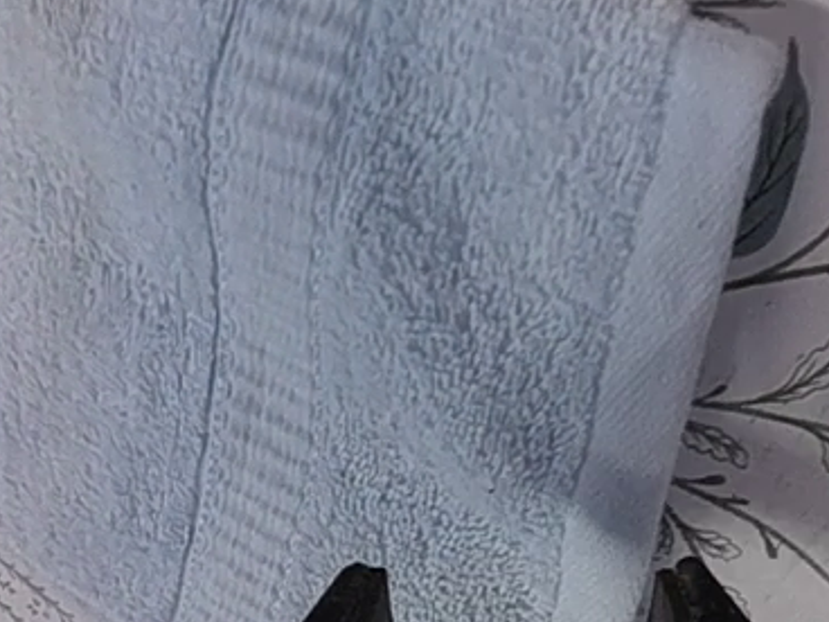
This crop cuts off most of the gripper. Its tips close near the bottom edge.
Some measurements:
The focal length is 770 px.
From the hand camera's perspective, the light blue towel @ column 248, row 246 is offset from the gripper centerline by 24 millimetres up.
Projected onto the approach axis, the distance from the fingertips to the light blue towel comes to 53 millimetres.
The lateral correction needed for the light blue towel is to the left.
